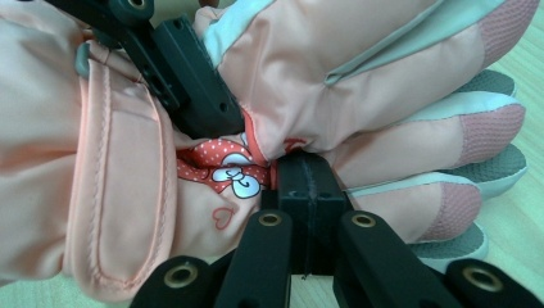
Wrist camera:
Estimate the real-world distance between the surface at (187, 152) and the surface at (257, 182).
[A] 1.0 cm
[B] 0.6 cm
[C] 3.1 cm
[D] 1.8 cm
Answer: [C] 3.1 cm
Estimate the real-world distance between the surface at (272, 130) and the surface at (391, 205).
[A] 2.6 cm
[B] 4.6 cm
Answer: [B] 4.6 cm
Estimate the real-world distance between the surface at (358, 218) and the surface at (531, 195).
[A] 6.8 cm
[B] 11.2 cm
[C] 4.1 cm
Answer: [B] 11.2 cm
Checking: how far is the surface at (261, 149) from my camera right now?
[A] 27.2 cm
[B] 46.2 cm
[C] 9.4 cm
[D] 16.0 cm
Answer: [C] 9.4 cm
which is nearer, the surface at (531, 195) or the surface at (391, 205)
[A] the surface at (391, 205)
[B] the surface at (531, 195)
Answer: [A] the surface at (391, 205)
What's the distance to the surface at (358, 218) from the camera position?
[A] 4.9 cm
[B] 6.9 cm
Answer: [B] 6.9 cm
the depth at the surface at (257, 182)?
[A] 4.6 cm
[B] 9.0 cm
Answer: [B] 9.0 cm
